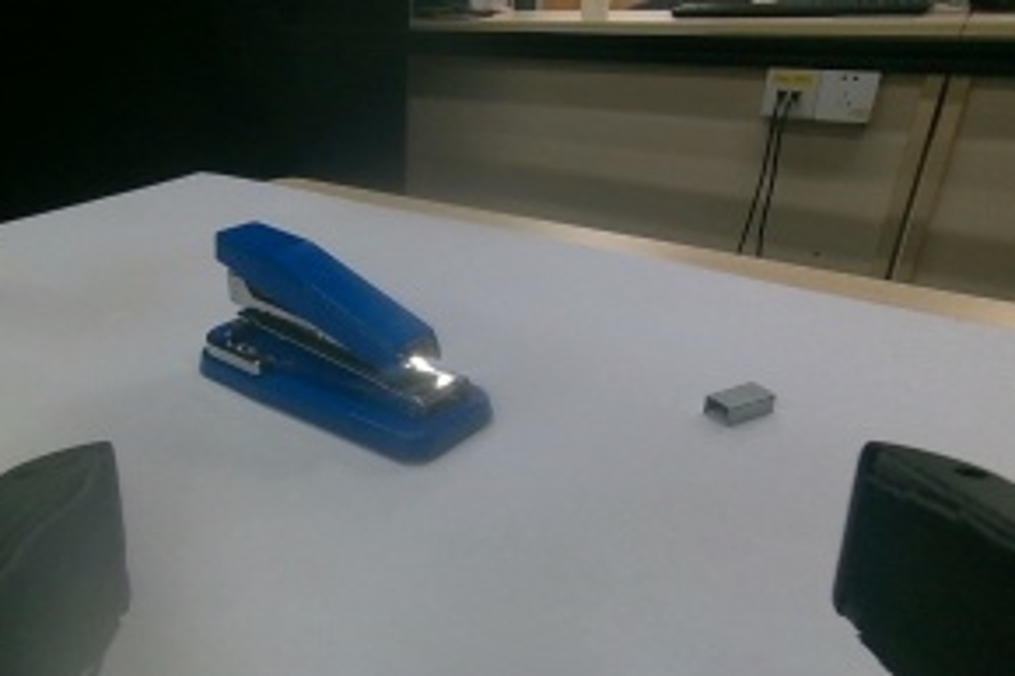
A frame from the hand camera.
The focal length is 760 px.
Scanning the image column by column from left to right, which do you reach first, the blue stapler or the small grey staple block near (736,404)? the blue stapler
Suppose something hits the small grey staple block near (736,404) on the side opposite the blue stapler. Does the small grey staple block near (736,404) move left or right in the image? left
